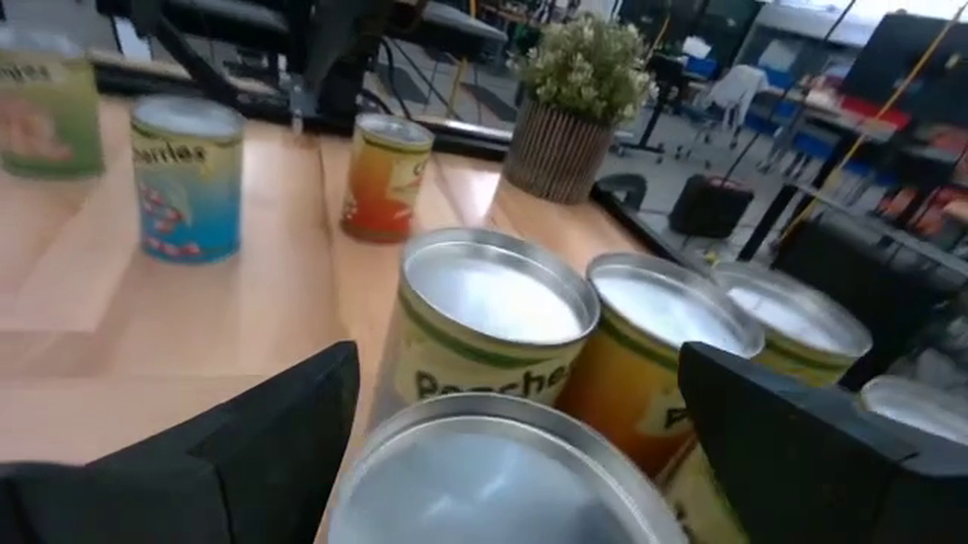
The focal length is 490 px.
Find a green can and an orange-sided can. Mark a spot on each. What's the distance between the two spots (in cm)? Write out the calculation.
Green can: pixel (49, 89), depth ≈ 35.5 cm
Orange-sided can: pixel (390, 141), depth ≈ 39.5 cm
Gap in the image plane ≈ 24.4 cm
Depth gap = 39.5 - 35.5 = 4.0 cm
Distance = √(gap in the image plane² + depth gap²) = √(24.4² + 4.0²) = 24.7 cm
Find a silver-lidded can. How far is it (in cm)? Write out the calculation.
Position in the image: (495, 315)
Edge pixels: (393, 319), (576, 354)
Apparent span = √((576 - 393)² + (354 - 319)²) = 186 px
Real span ≈ 5.9 cm
Distance from the camera = focal length × real span / apparent span = 490 × 5.9 / 186 = 15.5 cm
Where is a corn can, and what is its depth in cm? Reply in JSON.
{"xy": [667, 309], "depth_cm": 18.3}
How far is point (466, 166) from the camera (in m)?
0.698
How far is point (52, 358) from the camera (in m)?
0.253
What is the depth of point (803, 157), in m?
4.936
